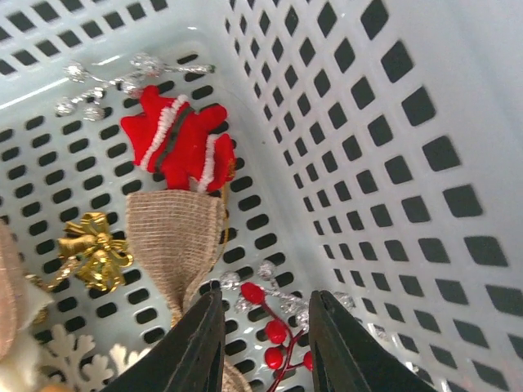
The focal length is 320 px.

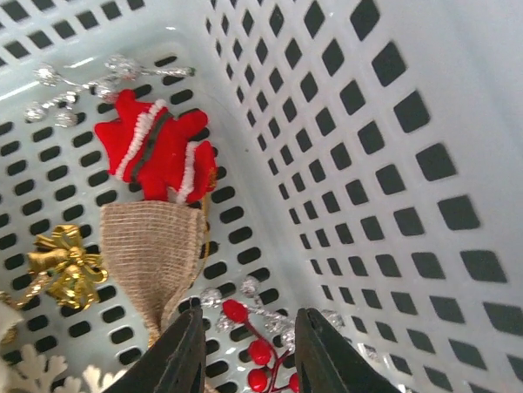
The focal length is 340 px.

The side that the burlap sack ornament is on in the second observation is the left.
